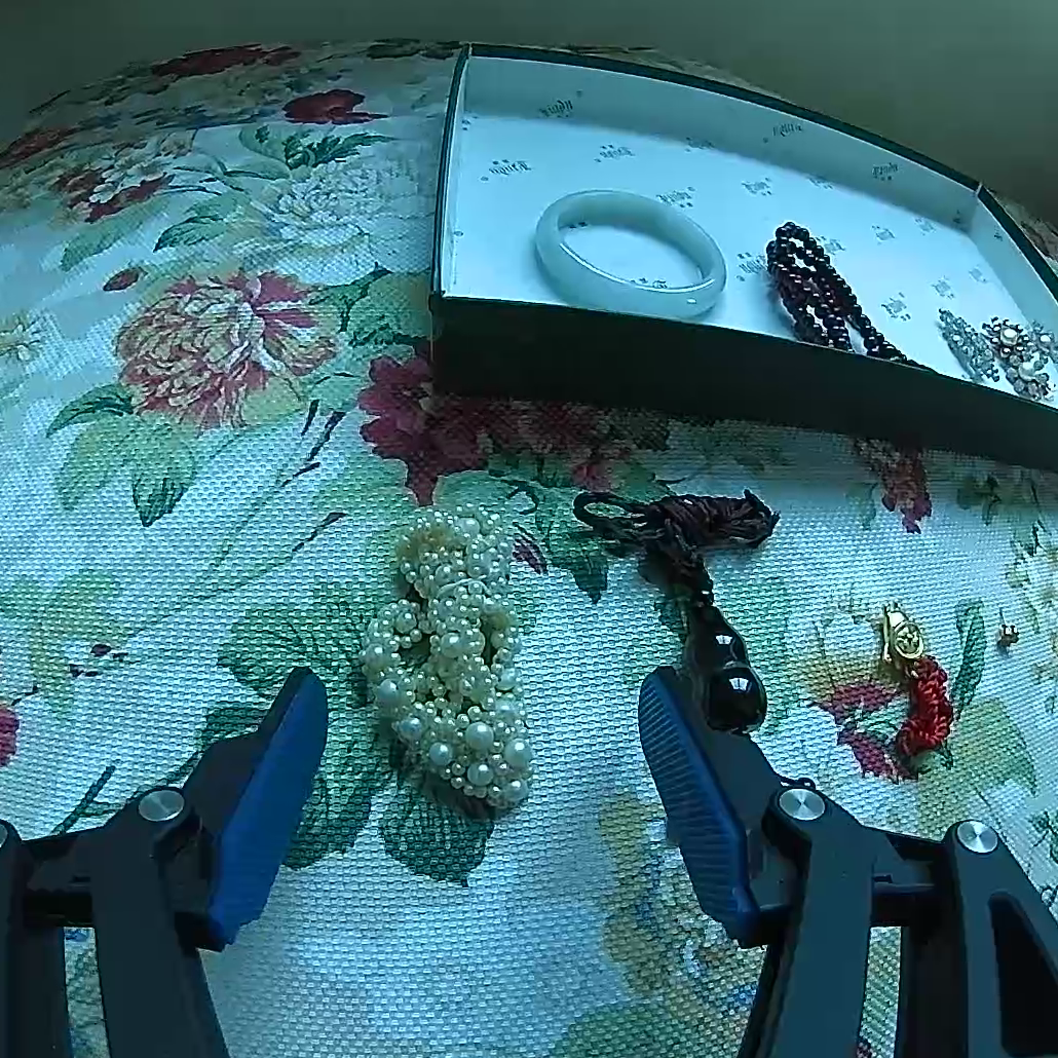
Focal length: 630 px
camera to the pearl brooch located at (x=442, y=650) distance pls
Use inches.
4.9 inches.
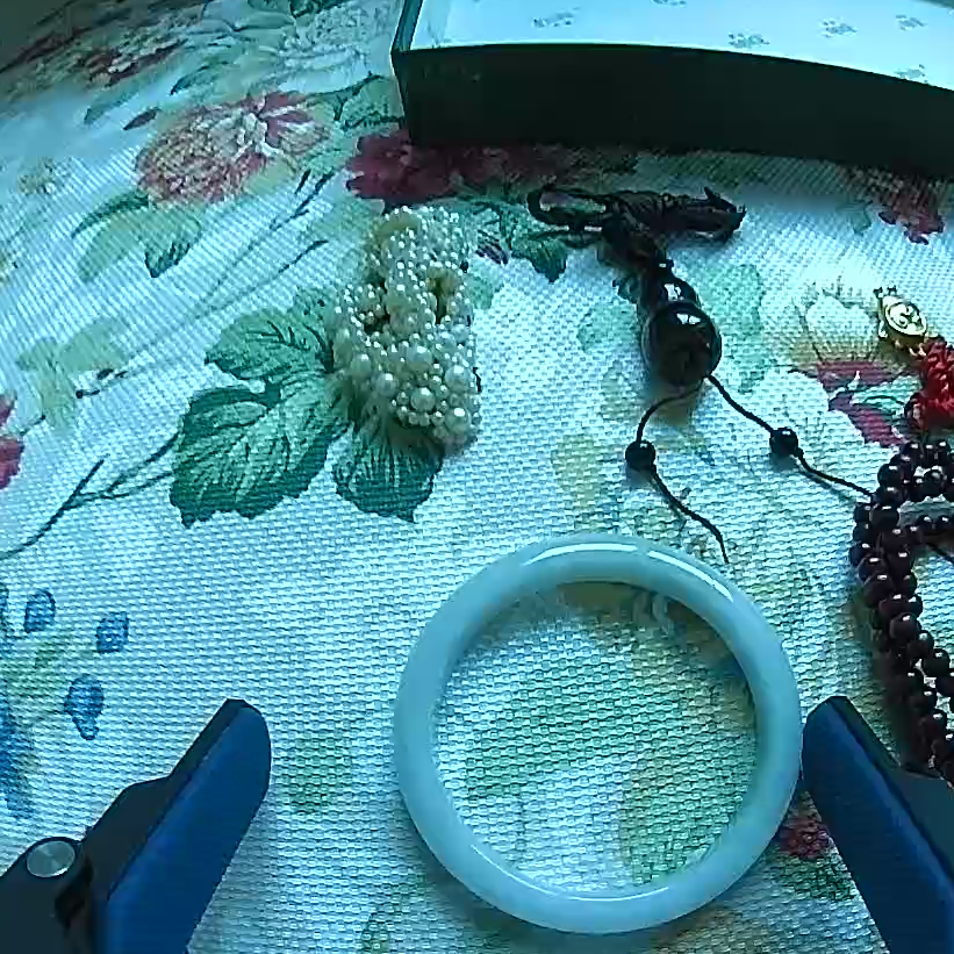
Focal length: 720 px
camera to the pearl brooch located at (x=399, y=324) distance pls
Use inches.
6.0 inches.
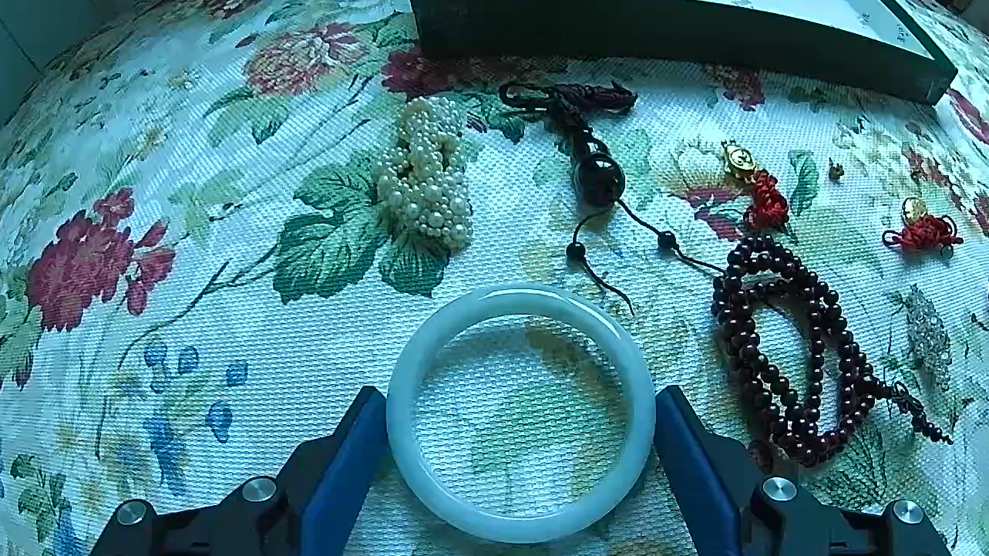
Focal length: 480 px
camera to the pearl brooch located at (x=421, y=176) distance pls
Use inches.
6.2 inches.
